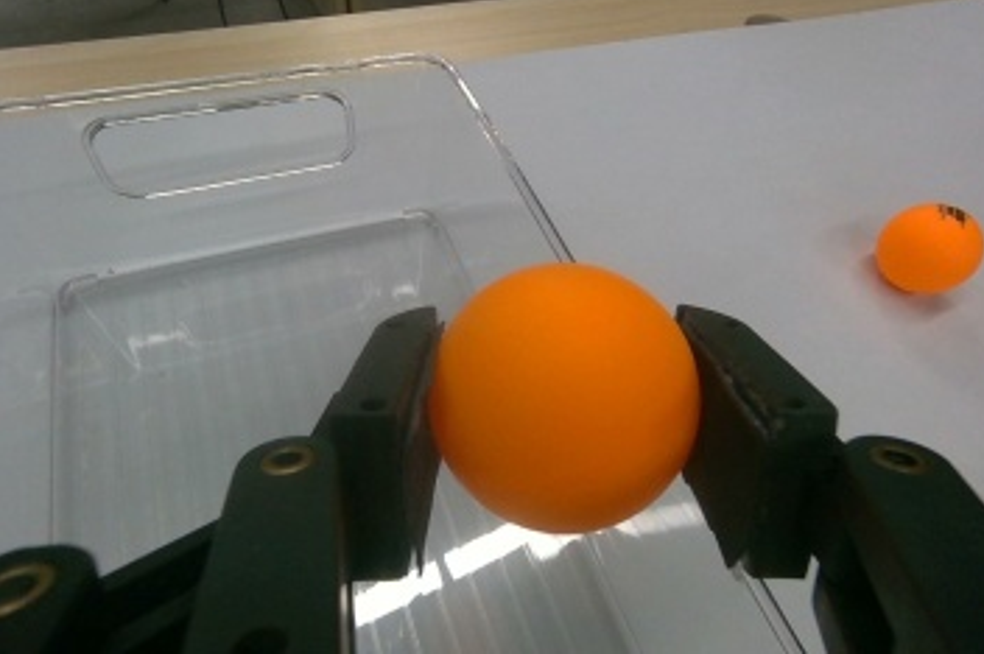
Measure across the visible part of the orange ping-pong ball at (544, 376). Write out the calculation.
Physical span ≈ 3.4 cm
Edge pixels: (469, 301), (661, 493)
Span in the image = √((661 - 469)² + (493 - 301)²) = 272 px
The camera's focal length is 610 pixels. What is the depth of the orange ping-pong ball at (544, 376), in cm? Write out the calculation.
Depth = focal length × physical span / span in the image = 610 × 3.4 / 272 = 7.6 cm
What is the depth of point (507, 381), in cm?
7.2
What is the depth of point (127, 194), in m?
0.214
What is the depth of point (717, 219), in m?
0.297
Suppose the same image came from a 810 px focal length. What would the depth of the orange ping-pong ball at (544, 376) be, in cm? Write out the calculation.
Depth = focal length × physical span / span in the image = 810 × 3.4 / 272 = 10.1 cm
